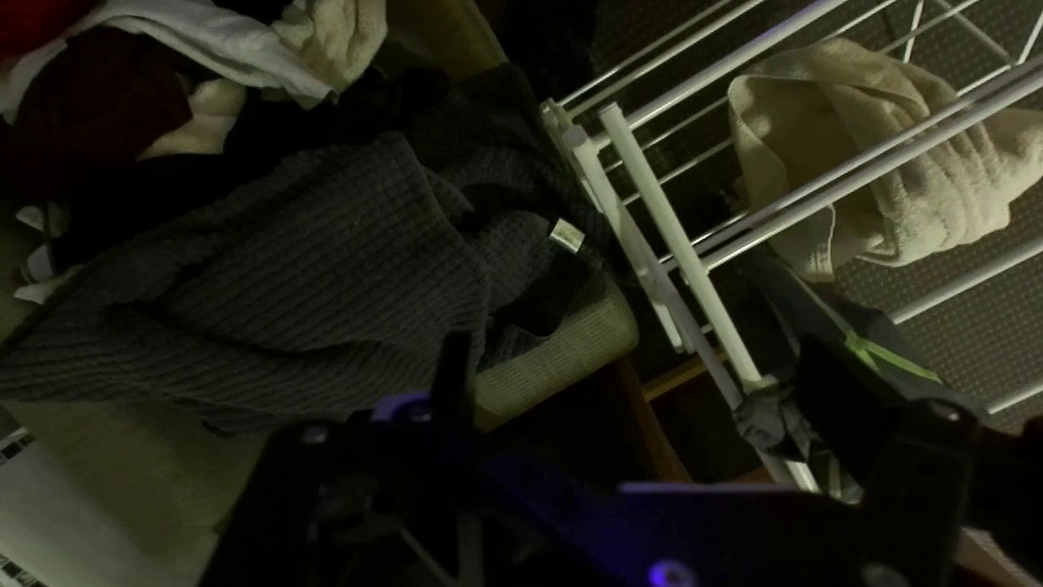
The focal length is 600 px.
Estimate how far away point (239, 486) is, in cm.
82.3
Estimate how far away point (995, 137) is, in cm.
73.5
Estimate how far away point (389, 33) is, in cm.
88.5
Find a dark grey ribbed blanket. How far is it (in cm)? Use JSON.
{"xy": [270, 312], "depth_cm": 58.8}
